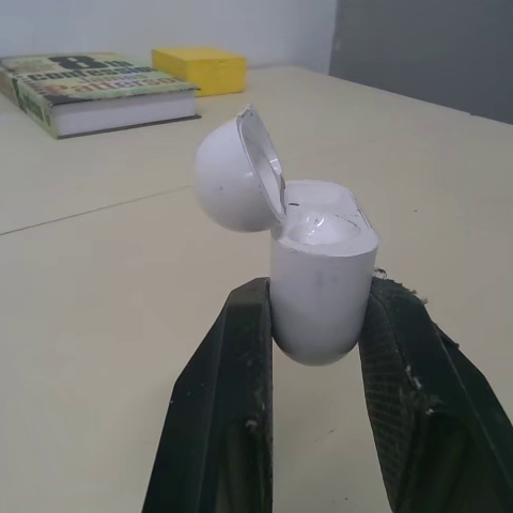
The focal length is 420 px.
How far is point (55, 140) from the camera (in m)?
0.399
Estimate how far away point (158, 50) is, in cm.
62.2
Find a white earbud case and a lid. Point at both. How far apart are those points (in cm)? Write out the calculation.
White earbud case: at (316, 282), depth ≈ 7.7 cm
Lid: at (238, 182), depth ≈ 7.4 cm
Difference across the image ≈ 2.3 cm
Depth difference = 7.7 - 7.4 = 0.3 cm
Distance = √(difference across the image² + depth difference²) = √(2.3² + 0.3²) = 2.3 cm
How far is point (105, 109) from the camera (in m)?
0.426
